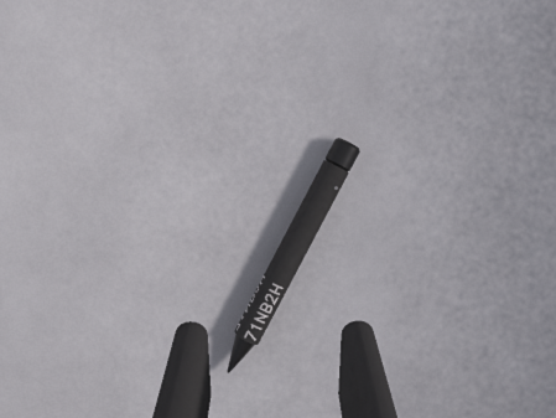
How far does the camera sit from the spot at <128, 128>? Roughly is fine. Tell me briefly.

The camera depth at the spot at <128, 128> is 21 centimetres.

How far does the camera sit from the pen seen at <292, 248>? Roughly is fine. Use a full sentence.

The camera depth at the pen seen at <292, 248> is 22 centimetres.

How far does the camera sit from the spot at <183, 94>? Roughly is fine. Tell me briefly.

The camera depth at the spot at <183, 94> is 21 centimetres.

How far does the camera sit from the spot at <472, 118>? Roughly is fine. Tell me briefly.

The camera depth at the spot at <472, 118> is 23 centimetres.

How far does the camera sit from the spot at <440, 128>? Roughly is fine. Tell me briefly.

The camera depth at the spot at <440, 128> is 23 centimetres.

